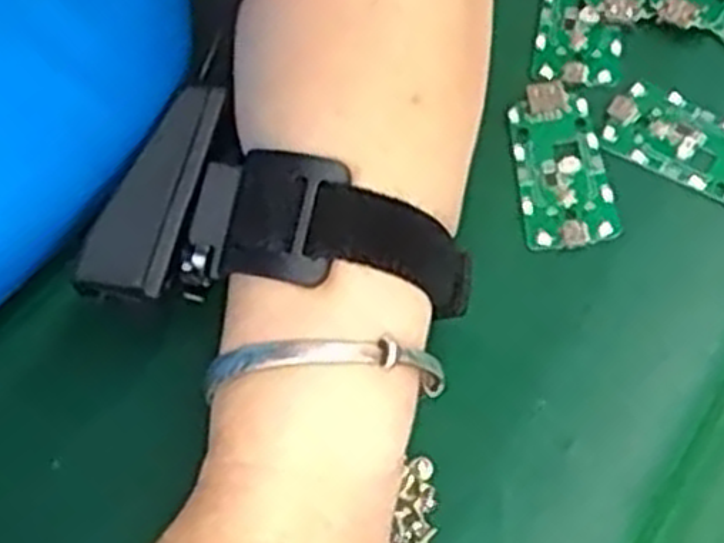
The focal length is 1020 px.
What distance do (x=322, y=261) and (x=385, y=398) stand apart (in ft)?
0.131

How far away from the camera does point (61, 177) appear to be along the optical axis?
0.302 meters

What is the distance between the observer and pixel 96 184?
1.021ft

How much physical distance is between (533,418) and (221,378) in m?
0.106

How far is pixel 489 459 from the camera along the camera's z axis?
1.053ft

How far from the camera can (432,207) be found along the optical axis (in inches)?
11.10

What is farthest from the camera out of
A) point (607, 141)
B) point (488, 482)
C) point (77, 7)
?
point (607, 141)

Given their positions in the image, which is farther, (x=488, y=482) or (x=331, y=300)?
(x=488, y=482)

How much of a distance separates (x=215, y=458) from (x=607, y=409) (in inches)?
5.15

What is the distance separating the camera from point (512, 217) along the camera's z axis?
357 mm

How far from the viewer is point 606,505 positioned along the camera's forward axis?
0.316m

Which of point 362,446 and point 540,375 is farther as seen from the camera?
point 540,375

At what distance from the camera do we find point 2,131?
282 millimetres

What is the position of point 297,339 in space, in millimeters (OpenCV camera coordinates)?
(-17, 18, 266)

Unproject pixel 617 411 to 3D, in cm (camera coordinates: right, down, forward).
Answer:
(8.3, 4.5, 32.4)

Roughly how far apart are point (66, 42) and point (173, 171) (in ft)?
0.163

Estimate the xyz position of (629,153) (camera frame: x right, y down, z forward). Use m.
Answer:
(0.096, -0.042, 0.360)

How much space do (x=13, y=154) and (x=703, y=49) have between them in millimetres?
246

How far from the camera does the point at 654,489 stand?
1.047ft

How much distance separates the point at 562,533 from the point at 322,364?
0.345 feet

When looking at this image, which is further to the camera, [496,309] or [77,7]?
[496,309]

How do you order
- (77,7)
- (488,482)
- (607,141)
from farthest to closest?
(607,141) → (488,482) → (77,7)

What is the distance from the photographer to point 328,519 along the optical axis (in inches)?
10.16
